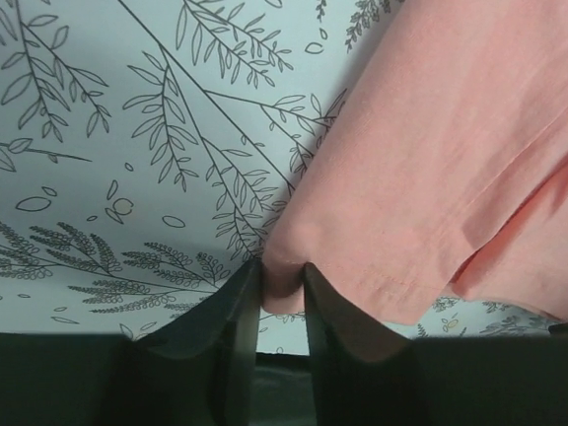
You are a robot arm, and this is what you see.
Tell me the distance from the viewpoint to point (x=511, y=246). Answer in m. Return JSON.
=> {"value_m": 0.172}
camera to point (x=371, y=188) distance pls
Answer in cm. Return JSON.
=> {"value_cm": 13.5}
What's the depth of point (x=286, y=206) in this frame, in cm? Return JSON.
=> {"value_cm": 13.7}
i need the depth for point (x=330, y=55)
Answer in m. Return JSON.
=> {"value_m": 0.110}
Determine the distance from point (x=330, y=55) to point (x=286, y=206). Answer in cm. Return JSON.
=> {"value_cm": 5.1}
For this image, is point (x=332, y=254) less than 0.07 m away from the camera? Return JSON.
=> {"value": false}
